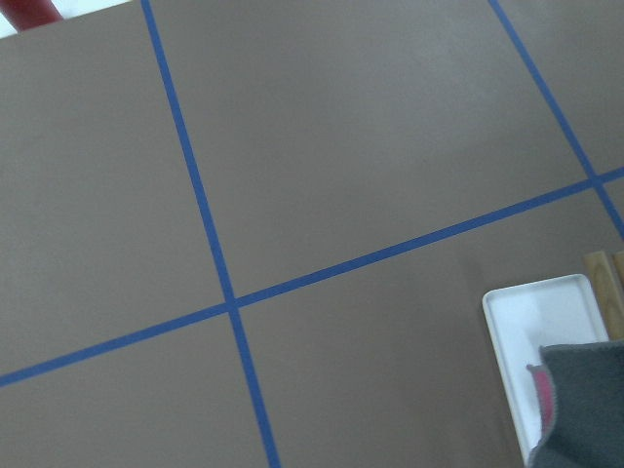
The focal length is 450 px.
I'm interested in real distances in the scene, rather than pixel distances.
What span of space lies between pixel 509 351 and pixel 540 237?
0.401ft

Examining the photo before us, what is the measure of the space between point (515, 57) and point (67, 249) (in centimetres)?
53.2

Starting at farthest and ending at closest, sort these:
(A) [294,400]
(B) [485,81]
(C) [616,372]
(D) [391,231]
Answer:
(B) [485,81] → (D) [391,231] → (A) [294,400] → (C) [616,372]

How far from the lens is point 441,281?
0.448 m

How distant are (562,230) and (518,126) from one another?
0.124 m

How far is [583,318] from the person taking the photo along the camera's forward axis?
0.436 meters

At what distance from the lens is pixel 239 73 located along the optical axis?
20.26 inches

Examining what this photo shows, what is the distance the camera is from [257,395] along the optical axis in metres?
0.415

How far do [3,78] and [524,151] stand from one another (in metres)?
0.585

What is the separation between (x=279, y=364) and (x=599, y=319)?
31.0 cm

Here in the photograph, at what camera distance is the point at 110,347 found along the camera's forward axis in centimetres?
42.6

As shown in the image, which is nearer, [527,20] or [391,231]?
[391,231]

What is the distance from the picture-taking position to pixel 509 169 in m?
0.483

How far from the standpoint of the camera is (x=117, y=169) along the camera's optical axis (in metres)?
0.479

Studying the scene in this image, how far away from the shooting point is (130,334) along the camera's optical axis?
0.429m

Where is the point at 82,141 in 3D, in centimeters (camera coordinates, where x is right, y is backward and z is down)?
(-24.8, -48.8, -10.2)

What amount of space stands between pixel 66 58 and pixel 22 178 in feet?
0.502

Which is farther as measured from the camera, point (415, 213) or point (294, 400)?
point (415, 213)

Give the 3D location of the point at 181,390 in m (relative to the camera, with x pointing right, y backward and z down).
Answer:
(-0.120, -0.415, 0.141)

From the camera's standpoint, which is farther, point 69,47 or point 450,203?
point 69,47

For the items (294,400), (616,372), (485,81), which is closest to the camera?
(616,372)

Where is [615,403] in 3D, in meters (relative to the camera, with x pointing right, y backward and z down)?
(0.209, -0.311, 0.115)

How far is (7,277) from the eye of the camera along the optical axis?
444 mm
